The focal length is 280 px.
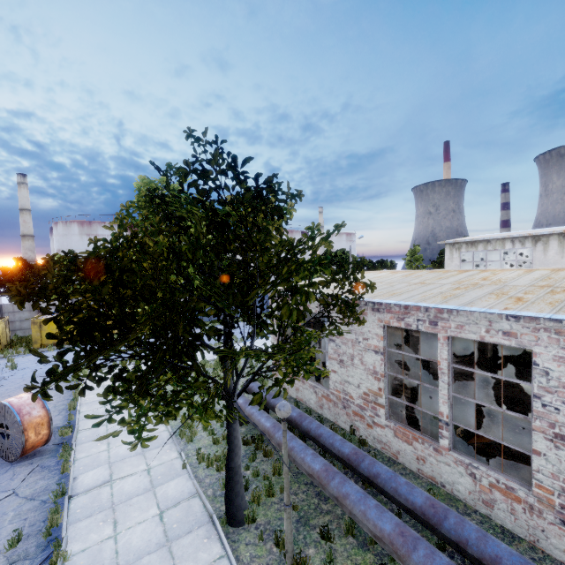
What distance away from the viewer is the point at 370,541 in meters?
6.25

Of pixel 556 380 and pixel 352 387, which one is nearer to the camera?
pixel 556 380

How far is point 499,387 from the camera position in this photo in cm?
1343

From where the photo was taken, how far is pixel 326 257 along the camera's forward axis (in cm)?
383

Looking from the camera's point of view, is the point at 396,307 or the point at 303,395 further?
the point at 303,395

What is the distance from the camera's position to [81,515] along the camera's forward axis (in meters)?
7.36

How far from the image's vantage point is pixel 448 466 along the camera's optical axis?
7527mm

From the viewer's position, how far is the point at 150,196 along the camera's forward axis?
505 centimetres

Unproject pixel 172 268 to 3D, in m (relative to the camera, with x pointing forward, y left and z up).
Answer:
(6.65, 2.59, 0.32)

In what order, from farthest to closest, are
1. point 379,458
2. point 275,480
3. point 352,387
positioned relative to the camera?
point 352,387
point 379,458
point 275,480

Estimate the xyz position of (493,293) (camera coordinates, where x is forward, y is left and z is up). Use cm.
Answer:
(779, -583, -30)

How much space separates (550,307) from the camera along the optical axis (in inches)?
237

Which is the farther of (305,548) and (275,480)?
(275,480)

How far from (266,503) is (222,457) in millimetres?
2467

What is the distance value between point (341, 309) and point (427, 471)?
5.37 m

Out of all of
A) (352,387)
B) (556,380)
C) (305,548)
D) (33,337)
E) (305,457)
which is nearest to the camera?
(556,380)

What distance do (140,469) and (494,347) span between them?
1690 cm

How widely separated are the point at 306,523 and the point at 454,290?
757cm

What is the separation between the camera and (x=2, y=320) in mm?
25203

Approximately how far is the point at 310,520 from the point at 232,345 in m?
5.00

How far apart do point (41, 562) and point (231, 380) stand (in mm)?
5512

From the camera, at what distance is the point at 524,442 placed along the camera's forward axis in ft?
30.6

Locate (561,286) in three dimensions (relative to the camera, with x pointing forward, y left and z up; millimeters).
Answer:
(7523, -7441, -106)
